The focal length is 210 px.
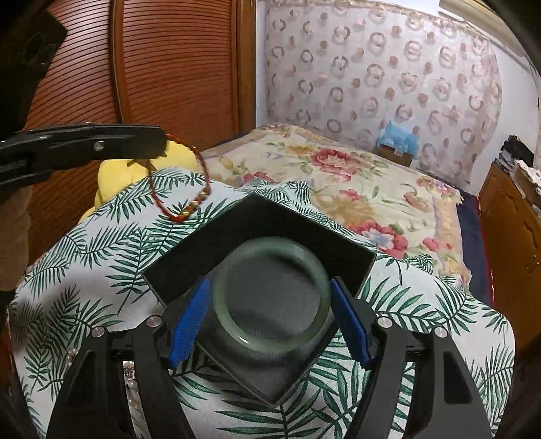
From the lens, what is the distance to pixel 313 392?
0.118 metres

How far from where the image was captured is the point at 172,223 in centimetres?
25.1

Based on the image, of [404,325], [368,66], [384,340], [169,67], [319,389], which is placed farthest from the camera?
[368,66]

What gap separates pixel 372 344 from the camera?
6.2 cm

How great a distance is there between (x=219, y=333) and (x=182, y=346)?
0.094 metres

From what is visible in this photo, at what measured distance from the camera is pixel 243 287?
182 mm

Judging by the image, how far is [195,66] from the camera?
754 mm

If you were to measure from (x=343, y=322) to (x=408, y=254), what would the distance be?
0.610 metres

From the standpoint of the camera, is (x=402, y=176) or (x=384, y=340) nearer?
(x=384, y=340)

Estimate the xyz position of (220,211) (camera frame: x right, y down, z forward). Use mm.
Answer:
(-63, -22, 265)

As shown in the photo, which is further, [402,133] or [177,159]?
[402,133]

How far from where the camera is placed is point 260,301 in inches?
6.84

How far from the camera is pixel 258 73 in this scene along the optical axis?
170.9 centimetres

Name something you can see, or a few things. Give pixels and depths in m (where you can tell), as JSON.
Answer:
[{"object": "pale green jade bangle", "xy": [274, 342]}, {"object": "open black box", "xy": [256, 222], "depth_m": 0.204}, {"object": "bracelet", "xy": [179, 206]}]

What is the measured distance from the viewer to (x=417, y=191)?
2.747 feet

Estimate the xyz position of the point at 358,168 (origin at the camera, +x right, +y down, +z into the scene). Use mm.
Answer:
(450, -301, 962)

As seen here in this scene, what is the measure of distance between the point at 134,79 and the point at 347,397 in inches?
40.92

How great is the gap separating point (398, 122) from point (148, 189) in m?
1.928
